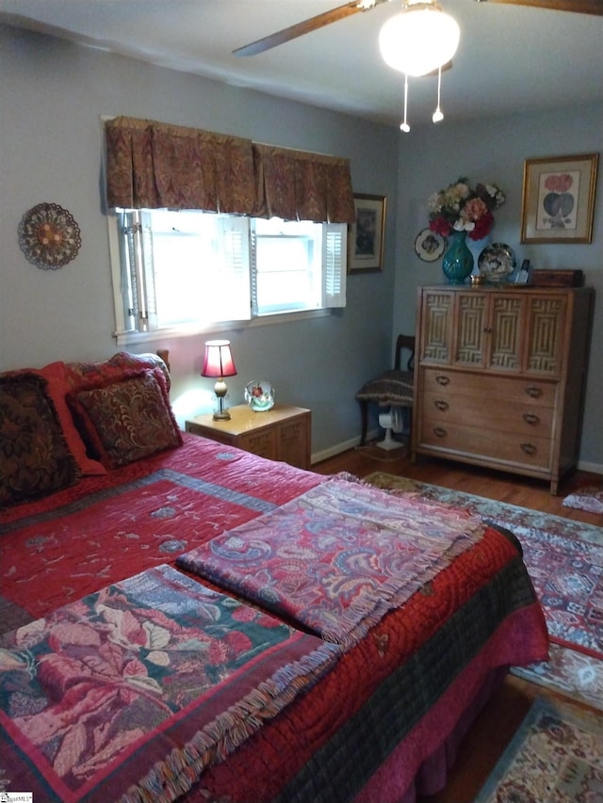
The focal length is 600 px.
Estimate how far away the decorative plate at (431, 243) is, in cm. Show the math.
Edge pixels: (415, 238), (443, 255)
True span ~ 25.4 cm
Span in the image = sqrt((443 - 415)**2 + (255 - 238)**2) = 33 px
Distance from the camera = focal length * true span / span in the image = 600 * 25.4 / 33 = 461.8 cm
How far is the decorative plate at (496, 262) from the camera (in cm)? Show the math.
Edge pixels: (496, 242), (496, 282)
True span ~ 28.1 cm
Span in the image = 282 - 242 = 40 px
Distance from the camera = focal length * true span / span in the image = 600 * 28.1 / 40 = 421.5 cm
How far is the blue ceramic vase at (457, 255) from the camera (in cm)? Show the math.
Edge pixels: (458, 231), (457, 285)
True span ~ 38.6 cm
Span in the image = sqrt((458 - 457)**2 + (285 - 231)**2) = 54 px
Distance from the camera = focal length * true span / span in the image = 600 * 38.6 / 54 = 428.9 cm
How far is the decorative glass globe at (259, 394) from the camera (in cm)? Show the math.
Edge pixels: (259, 381), (259, 412)
True span ~ 18.0 cm
Span in the image = 412 - 381 = 31 px
Distance from the camera = focal length * true span / span in the image = 600 * 18.0 / 31 = 348.4 cm
